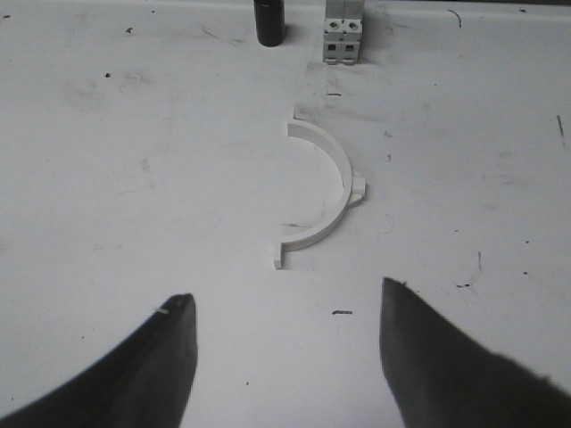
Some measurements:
The camera depth at the spot at pixel (350, 264) is 36 centimeters.
Of the spot at pixel (269, 384) and the spot at pixel (498, 20), the one with the larger depth is the spot at pixel (498, 20).
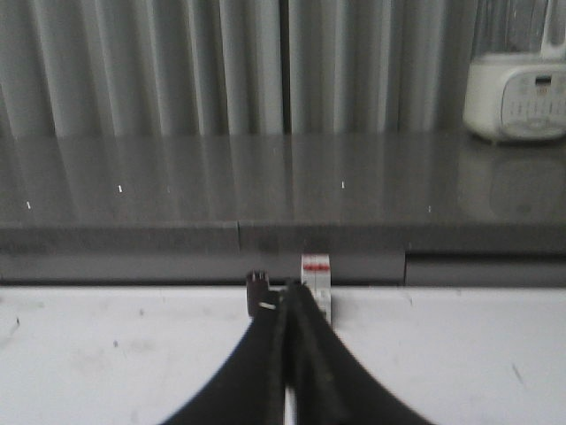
The camera depth at the spot at pixel (202, 135) is 121 centimeters.
Of the spot at pixel (527, 324) and the spot at pixel (424, 96), the one with the larger depth is the spot at pixel (424, 96).
